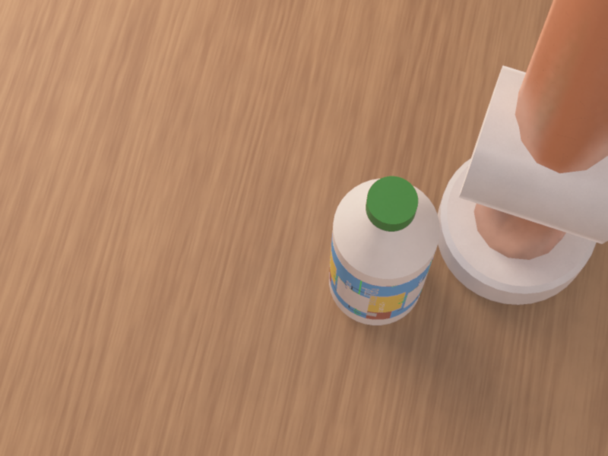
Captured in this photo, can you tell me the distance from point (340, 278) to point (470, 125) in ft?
0.61

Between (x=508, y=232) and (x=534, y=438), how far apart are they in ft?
0.47

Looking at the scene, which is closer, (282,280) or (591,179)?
(591,179)

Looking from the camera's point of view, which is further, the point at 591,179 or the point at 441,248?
the point at 441,248

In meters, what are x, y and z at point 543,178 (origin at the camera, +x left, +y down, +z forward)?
(-0.137, -0.028, 0.653)

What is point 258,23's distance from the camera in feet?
2.88

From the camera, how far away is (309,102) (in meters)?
0.86

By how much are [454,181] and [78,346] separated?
0.29 metres

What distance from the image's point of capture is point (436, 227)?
2.304ft

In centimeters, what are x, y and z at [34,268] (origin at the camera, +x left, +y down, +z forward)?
(19.1, 2.9, 81.1)

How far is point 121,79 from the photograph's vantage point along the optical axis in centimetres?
86.2

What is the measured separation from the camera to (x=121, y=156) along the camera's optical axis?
2.758ft

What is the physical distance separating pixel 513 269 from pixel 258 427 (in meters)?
0.20

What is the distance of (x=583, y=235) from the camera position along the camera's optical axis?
68.1 centimetres

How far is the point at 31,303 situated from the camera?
0.80m

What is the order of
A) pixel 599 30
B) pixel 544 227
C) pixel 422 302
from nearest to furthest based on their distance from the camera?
1. pixel 599 30
2. pixel 544 227
3. pixel 422 302

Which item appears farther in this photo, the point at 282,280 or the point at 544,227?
the point at 282,280

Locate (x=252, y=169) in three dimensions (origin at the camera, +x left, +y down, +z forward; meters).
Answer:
(0.038, -0.043, 0.838)

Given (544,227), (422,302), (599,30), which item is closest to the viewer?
(599,30)

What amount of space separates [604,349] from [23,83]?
0.47 meters

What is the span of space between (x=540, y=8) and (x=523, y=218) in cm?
25.5

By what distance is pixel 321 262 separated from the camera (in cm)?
81.4

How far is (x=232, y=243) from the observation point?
818 millimetres
